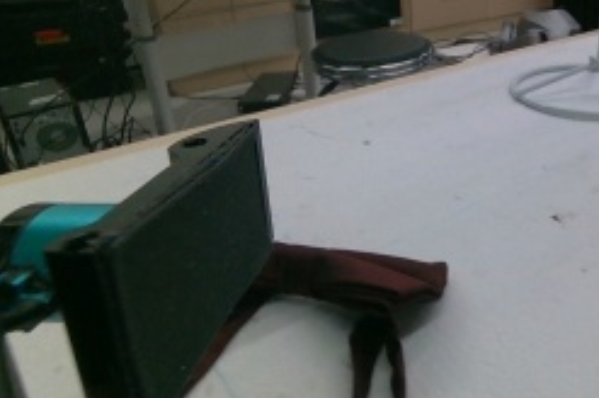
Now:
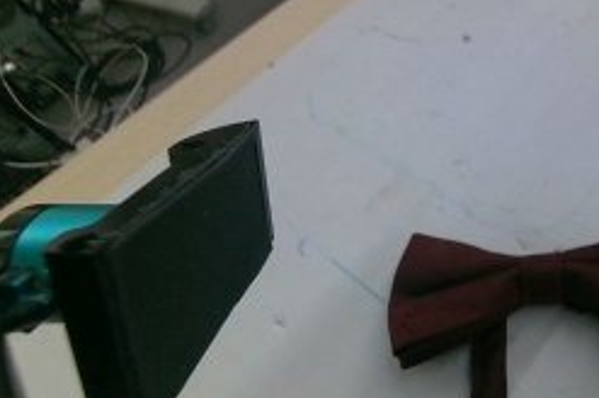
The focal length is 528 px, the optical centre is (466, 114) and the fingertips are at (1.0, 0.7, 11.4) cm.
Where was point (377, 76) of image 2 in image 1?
[282, 152]
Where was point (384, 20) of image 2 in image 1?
[313, 124]
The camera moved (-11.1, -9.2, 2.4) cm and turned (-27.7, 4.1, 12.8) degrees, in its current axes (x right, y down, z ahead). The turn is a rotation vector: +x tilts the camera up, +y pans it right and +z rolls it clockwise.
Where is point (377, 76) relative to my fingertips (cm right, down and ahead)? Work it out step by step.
Same point in image 1: (282, 152)
Lens distortion: small
Without the rotation = (282, 152) rotated by (27.7, -4.1, -12.8) degrees = (208, -66)
Parallax in x = 208 - 377 = -169 px
Pixels from centre = 208 - 466 = -258 px
Depth = (focal length × move right - pixels from centre × move ahead) / parallax = (528 × (-11.1) - (-258) × 2.4) / (-169) = (-5860.8 - (-619.2)) / (-169) = -5241.6 / (-169) = 31.0 cm
Right of the camera = (x - centre x) × depth / focal length = (377 - 466) × 31.0 / 528 = -5.2 cm
Down from the camera = (y - centre y) × depth / focal length = (76 - 114) × 31.0 / 528 = -2.2 cm
From the fingertips = (right, down, depth) - fingertips = (-5.2, -2.2, 31.0) - (1.0, 0.7, 11.4) = (-6.2, -2.9, 19.6) cm
Is that point where the fingertips would close? no
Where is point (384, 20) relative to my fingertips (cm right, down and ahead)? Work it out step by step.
Same point in image 1: (313, 124)
Lens distortion: small
Without the rotation = (313, 124) rotated by (27.7, -4.1, -12.8) degrees = (229, -106)
Parallax in x = 229 - 384 = -155 px
Pixels from centre = 229 - 466 = -237 px
Depth = (focal length × move right - pixels from centre × move ahead) / parallax = (528 × (-11.1) - (-237) × 2.4) / (-155) = (-5860.8 - (-568.8)) / (-155) = -5292 / (-155) = 34.1 cm
Right of the camera = (x - centre x) × depth / focal length = (384 - 466) × 34.1 / 528 = -5.3 cm
Down from the camera = (y - centre y) × depth / focal length = (20 - 114) × 34.1 / 528 = -6.1 cm
From the fingertips = (right, down, depth) - fingertips = (-5.3, -6.1, 34.1) - (1.0, 0.7, 11.4) = (-6.3, -6.8, 22.7) cm
Is that point where the fingertips would close? no
